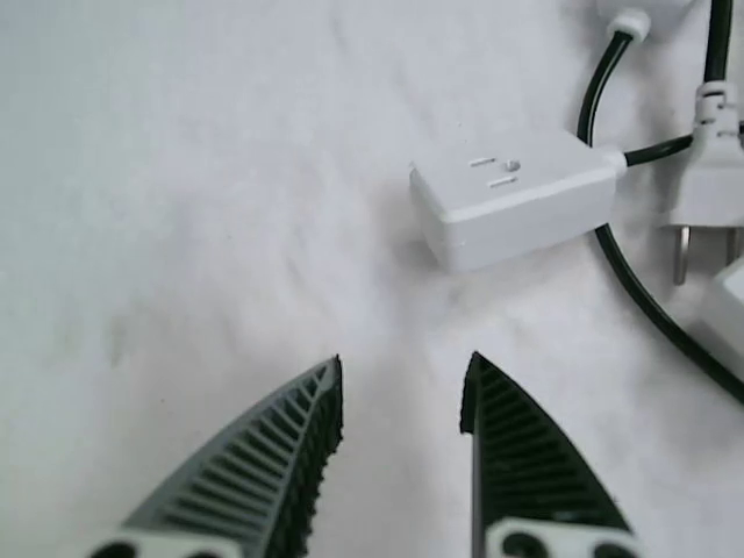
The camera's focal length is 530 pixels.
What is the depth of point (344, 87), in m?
0.165
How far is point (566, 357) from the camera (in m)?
0.134
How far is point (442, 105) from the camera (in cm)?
15.6
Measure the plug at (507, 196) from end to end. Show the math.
Actual size ≈ 5.5 cm
Endpoints: (418, 220), (626, 165)
Size in the image = √((626 - 418)² + (220 - 165)²) = 215 px
